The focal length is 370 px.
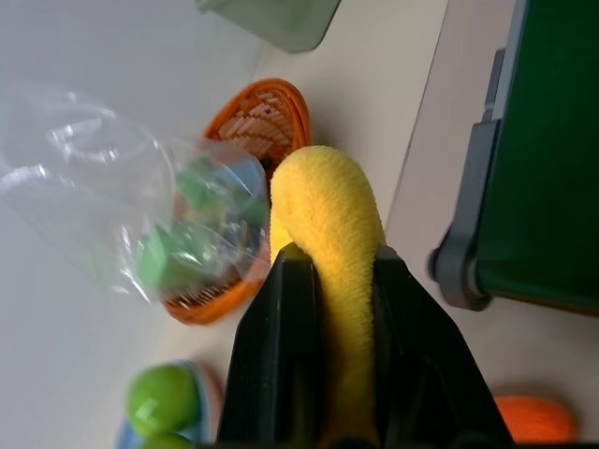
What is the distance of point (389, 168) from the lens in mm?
324

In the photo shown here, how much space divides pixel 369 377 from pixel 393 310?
0.014 meters

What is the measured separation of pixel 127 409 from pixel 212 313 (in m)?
0.143

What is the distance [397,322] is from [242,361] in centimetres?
2.7

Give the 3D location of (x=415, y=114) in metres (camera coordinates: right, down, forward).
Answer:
(0.102, -0.099, 0.325)

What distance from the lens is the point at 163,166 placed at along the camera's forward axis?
1.092 ft

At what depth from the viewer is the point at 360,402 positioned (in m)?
0.068

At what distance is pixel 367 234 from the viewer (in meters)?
0.079

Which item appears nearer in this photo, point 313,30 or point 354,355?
point 354,355

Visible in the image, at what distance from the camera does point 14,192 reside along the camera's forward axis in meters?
0.279

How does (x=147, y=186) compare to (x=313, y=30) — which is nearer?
(x=147, y=186)

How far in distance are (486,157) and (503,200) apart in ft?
0.082

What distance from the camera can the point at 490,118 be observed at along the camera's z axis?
192mm

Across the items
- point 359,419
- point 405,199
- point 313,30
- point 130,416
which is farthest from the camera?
point 313,30

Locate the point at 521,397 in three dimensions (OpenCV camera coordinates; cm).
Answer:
(11.0, 8.5, 18.1)

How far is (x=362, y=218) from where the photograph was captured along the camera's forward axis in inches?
3.14

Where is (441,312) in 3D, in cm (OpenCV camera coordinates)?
(2.5, 1.6, 6.6)

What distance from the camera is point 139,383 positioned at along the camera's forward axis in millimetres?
386

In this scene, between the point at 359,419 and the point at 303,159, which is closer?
the point at 359,419

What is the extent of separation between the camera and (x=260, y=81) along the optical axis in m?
0.433

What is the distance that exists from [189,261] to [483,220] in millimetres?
249

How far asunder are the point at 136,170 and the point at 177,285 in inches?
4.82

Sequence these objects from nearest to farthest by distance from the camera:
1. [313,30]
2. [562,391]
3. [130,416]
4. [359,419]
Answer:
[359,419]
[562,391]
[130,416]
[313,30]
